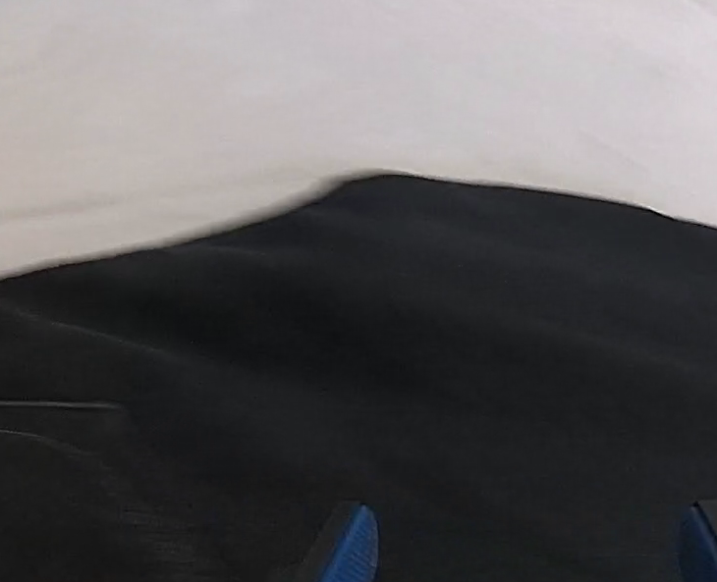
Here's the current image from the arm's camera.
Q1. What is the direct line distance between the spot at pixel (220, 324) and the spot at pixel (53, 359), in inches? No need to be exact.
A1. The distance is about 2 inches.

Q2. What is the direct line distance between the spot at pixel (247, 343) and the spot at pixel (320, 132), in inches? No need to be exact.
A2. The distance is about 4 inches.

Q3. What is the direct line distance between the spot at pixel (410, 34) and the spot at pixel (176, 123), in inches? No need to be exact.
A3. The distance is about 5 inches.

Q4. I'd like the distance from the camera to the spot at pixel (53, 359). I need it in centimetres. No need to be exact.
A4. The camera is 17 centimetres from the spot at pixel (53, 359).

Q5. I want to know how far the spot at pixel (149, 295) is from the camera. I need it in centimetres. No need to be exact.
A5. It's about 19 centimetres away.

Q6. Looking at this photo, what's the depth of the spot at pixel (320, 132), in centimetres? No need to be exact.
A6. Close to 25 centimetres.

